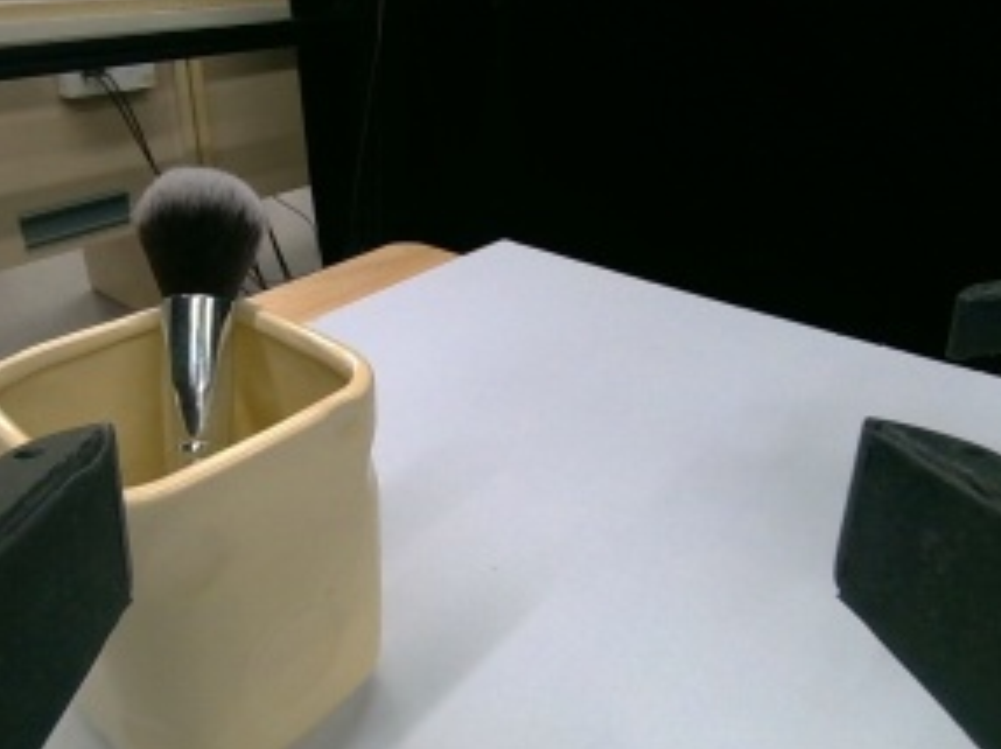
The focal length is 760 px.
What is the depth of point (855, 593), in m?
0.089
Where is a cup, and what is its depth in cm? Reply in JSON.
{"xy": [201, 547], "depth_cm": 15.8}
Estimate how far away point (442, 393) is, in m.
0.394
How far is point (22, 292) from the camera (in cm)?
207.2
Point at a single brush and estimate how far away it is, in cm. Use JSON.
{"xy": [197, 285], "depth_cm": 20.7}
